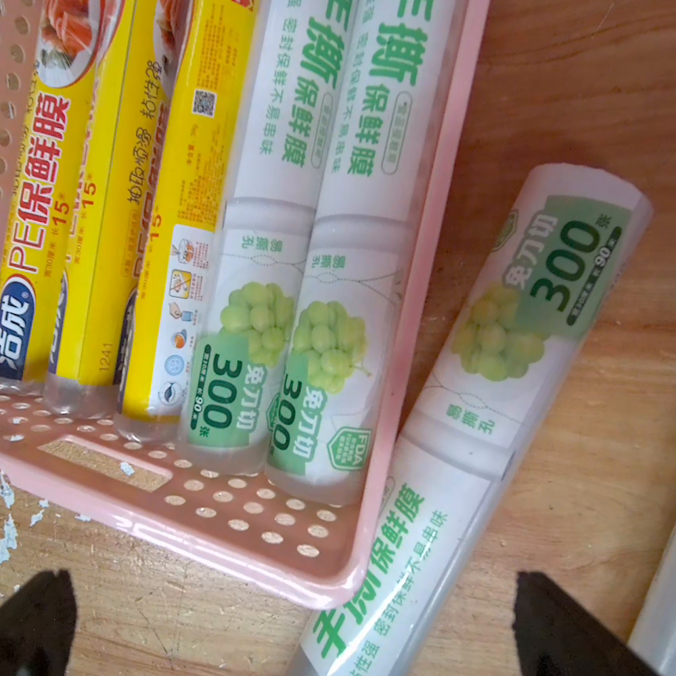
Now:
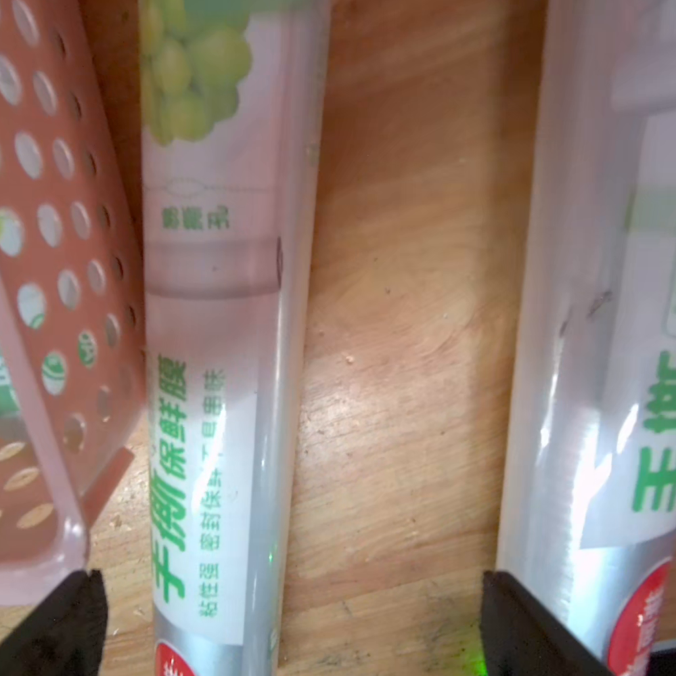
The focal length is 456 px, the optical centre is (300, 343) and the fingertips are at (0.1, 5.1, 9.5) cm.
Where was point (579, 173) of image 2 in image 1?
out of view
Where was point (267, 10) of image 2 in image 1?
[561, 335]
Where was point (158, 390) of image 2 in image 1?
[391, 505]
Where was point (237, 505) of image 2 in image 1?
[412, 610]
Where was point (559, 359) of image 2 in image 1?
out of view
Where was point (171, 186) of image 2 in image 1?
[463, 395]
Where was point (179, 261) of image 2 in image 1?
[449, 438]
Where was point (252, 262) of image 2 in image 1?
[494, 459]
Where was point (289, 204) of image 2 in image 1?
[525, 434]
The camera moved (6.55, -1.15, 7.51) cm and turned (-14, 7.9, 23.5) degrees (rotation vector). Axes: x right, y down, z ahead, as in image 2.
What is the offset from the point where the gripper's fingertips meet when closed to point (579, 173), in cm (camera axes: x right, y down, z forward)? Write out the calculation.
Match in image 1: out of view, so can't triangulate
Depth by eye ≈ 11.1 cm
Right of the camera ≈ 6.8 cm
Down from the camera ≈ -3.9 cm
From the fingertips = (right, down, depth) - fingertips = (6.8, -3.9, 11.1) - (0.1, 5.1, 9.5) = (6.7, -9.0, 1.6) cm
If I closed now, would that point be between the fingertips? no
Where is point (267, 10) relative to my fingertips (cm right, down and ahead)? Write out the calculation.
Match in image 1: (561, 335)
Lens distortion: small
With the camera's turn undone = (561, 335) rotated by (14, -7.9, -23.5) degrees = (451, 136)
Parallax in x = 451 - 267 = 184 px
Pixels from centre = 451 - 300 = 151 px
Depth = (focal length × move right - pixels from centre × move ahead) / parallax = (456 × 6.55 - 151 × 7.51) / 184 = (2986.8 - 1134.01) / 184 = 1852.79 / 184 = 10.1 cm
Right of the camera ≈ -0.7 cm
Down from the camera ≈ -6.9 cm
From the fingertips = (right, down, depth) - fingertips = (-0.7, -6.9, 10.1) - (0.1, 5.1, 9.5) = (-0.8, -12.0, 0.6) cm
If I closed now, would that point be between the fingertips? no
